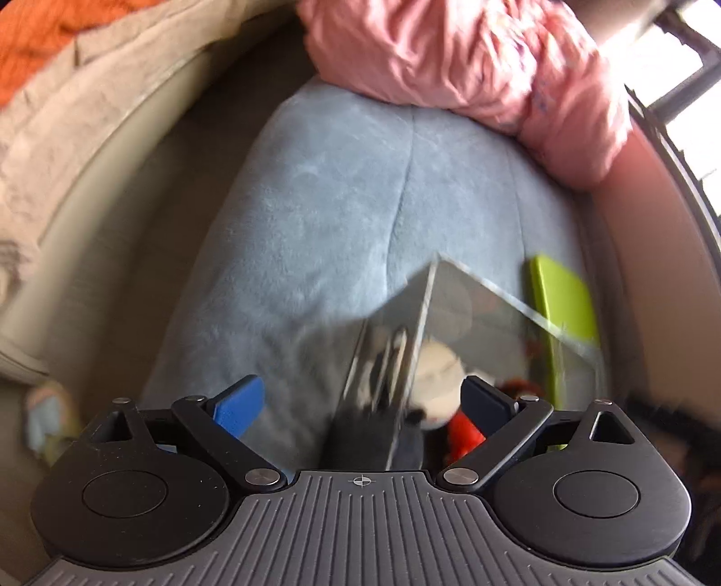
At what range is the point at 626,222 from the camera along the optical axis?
2.282 ft

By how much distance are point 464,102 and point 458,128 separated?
0.461ft

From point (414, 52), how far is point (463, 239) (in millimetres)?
349

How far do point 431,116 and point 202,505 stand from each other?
779 millimetres

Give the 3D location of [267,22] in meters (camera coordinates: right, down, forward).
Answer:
(-0.313, -0.920, 0.811)

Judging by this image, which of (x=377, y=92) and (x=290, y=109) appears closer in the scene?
(x=290, y=109)

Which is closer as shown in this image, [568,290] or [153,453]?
[153,453]

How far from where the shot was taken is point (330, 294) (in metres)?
0.376

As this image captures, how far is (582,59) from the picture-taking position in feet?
1.763

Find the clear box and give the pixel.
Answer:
[451, 343]

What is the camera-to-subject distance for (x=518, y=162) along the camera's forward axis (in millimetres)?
760

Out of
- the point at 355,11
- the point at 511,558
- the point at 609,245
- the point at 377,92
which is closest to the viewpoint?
the point at 511,558

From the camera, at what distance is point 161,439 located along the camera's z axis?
8.2cm

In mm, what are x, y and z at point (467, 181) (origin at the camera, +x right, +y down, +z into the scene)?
(206, -231, 613)

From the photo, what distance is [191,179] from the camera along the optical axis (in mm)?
719

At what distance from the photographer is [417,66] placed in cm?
49.4

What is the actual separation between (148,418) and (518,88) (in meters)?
0.776

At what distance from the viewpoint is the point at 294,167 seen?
1.385ft
